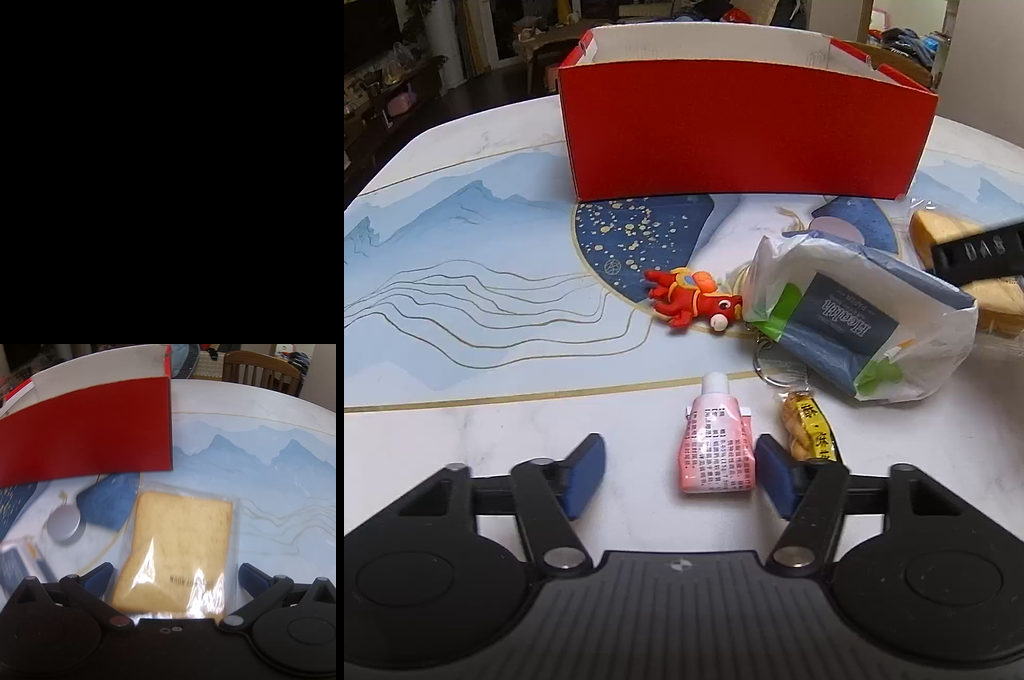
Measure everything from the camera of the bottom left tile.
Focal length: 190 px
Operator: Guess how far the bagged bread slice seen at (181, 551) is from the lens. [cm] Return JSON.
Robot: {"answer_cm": 12.9}
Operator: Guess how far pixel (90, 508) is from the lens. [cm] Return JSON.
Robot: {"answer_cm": 18.6}
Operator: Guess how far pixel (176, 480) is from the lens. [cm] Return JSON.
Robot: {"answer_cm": 20.2}
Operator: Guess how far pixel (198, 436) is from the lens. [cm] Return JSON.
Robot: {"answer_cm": 24.4}
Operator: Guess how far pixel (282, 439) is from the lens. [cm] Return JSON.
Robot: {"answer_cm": 24.6}
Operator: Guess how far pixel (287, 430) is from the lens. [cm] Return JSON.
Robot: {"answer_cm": 26.4}
